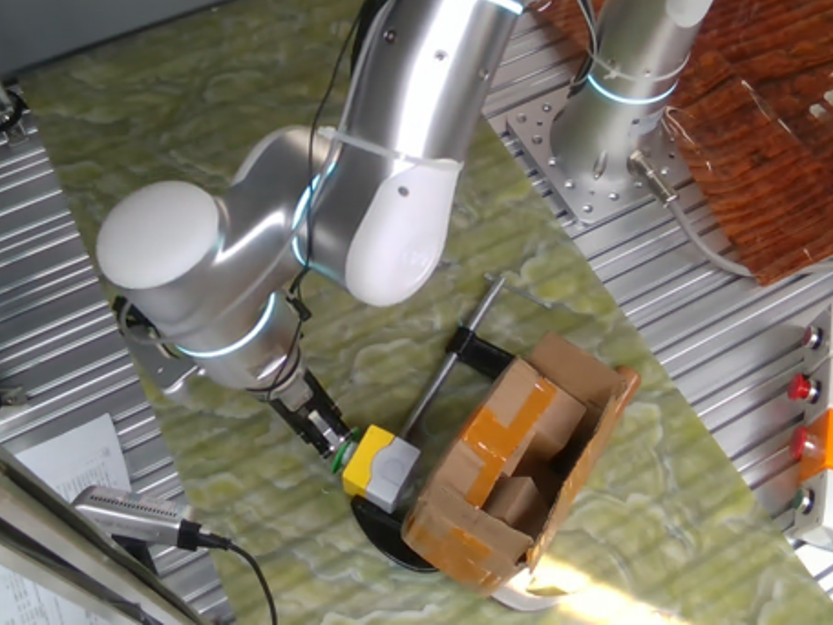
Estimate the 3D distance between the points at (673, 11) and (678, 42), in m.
0.060
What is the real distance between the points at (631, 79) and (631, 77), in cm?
0.3
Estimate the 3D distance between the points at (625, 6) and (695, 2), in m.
0.081
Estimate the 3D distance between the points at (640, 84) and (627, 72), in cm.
2.6
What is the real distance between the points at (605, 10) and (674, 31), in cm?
9.4
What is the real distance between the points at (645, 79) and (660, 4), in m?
0.118
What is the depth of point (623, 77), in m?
1.049
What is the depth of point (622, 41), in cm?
100.8
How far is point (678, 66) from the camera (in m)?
1.043
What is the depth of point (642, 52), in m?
1.006
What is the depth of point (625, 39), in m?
1.003
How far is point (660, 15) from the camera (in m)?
0.954
